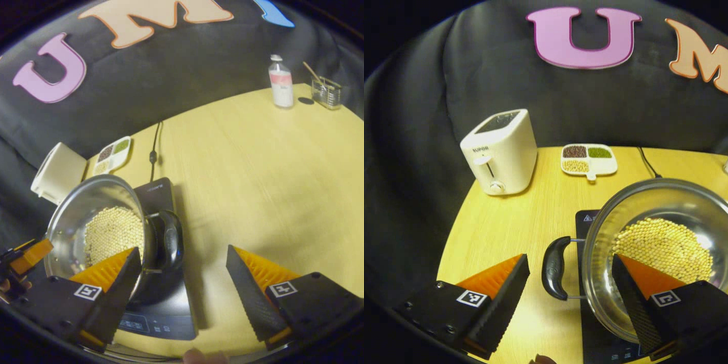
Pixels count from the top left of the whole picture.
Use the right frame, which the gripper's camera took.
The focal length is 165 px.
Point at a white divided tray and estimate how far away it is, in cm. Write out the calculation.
Location: (588, 159)
Edges: (561, 162), (617, 162)
Size in pixels = 617 - 561 = 56 px
Real size ≈ 15.3 cm
Depth = focal length × real size / size in pixels = 165 × 15.3 / 56 = 45.1 cm
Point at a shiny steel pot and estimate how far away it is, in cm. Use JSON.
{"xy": [671, 248], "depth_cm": 19.3}
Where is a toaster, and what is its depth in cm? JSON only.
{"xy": [500, 153], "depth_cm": 27.1}
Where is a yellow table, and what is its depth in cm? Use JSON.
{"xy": [497, 228], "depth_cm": 29.7}
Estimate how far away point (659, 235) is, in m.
0.208
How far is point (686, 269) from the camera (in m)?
0.164
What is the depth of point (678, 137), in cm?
47.5
